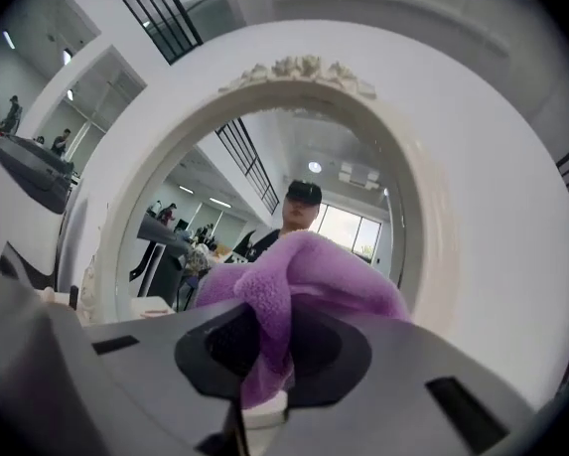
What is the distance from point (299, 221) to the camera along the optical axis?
67.6cm

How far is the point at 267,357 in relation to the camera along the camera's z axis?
91mm

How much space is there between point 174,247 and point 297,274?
3.377 ft

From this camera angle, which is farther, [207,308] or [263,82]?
[263,82]

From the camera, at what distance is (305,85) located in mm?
206

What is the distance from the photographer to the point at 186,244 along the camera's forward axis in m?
0.961

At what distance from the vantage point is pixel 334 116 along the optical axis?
22.5cm

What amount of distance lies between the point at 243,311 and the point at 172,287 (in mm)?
1154

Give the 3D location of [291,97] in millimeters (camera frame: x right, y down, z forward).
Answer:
(17, -255, 239)

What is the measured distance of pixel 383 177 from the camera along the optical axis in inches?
7.18

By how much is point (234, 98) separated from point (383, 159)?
303 mm

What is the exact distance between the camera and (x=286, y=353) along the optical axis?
9.3cm

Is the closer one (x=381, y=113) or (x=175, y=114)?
(x=381, y=113)

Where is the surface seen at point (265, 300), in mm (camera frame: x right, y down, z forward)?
(-10, 42, 81)

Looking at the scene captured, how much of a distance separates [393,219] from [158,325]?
22.7cm

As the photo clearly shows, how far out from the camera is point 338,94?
7.27 inches

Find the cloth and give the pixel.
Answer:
(302, 278)

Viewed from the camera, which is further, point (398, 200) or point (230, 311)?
point (398, 200)
